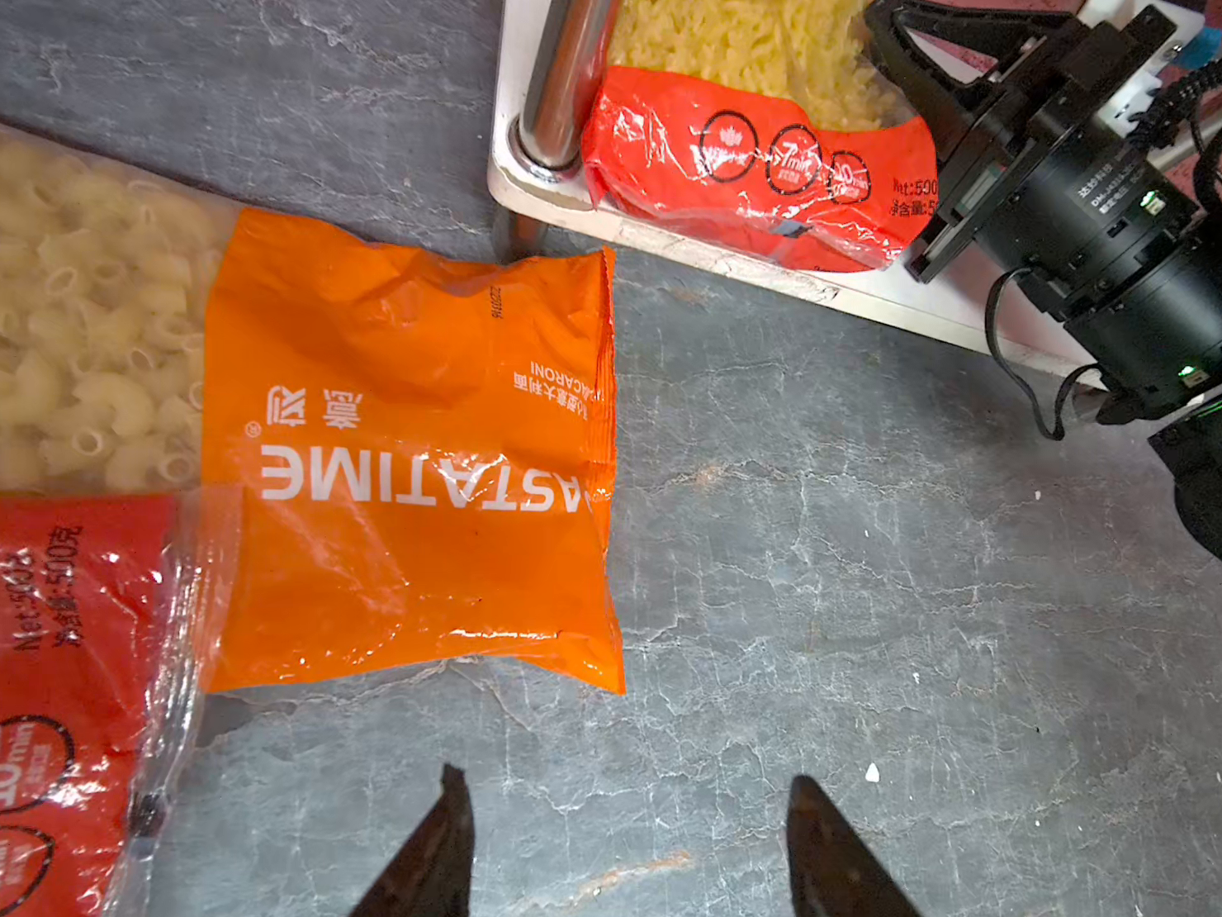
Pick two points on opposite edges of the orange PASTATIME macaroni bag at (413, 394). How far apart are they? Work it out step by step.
True size ≈ 15.2 cm
Edge pixels: (412, 663), (415, 249)
Apparent size = √((415 - 412)² + (663 - 249)²) = 414 px
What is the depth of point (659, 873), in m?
0.24
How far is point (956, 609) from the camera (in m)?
0.34
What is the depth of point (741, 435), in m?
0.31
